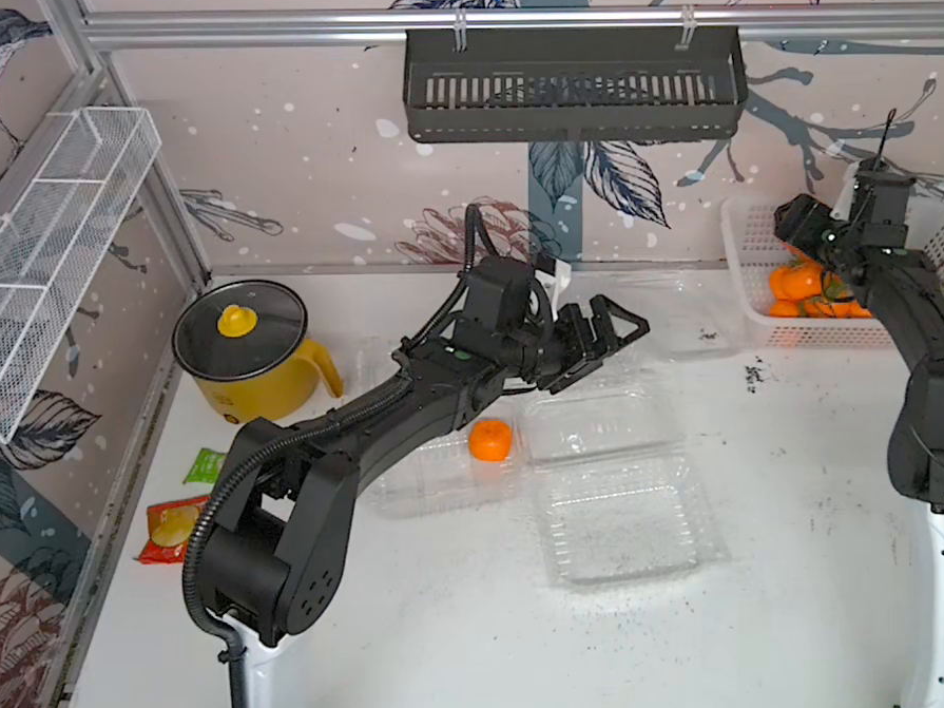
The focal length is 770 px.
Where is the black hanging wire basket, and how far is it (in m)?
(670, 81), 0.956 m
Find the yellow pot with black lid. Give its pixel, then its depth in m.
(246, 346), 1.083 m
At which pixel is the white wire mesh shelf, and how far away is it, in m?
(103, 151), 0.944 m
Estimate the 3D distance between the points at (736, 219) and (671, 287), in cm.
14.2
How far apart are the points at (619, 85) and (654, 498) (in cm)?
56.6
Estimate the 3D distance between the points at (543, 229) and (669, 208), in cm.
20.1
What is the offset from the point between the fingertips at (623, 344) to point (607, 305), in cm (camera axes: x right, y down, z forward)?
-2.8, -4.3, -8.1
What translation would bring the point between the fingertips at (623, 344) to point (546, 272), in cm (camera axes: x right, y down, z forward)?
-9.0, -8.1, -2.6
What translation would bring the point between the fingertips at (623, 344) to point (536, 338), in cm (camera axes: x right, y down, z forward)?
-10.4, -0.8, -11.4
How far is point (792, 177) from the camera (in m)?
1.168
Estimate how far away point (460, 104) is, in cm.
94.5
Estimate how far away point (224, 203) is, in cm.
118.7
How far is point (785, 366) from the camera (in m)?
1.111
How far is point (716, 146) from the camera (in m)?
1.124
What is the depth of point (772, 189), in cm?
118.6
